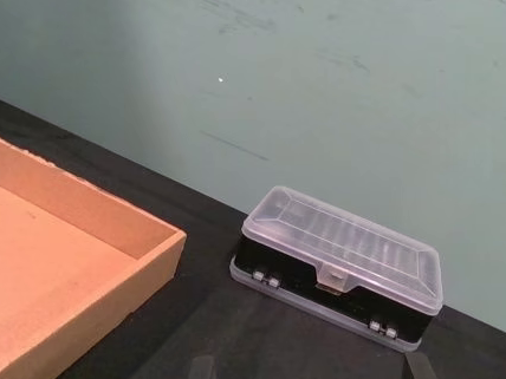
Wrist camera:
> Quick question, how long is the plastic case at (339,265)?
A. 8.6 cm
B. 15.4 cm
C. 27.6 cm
B. 15.4 cm
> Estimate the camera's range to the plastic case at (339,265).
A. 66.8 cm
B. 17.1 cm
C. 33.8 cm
C. 33.8 cm
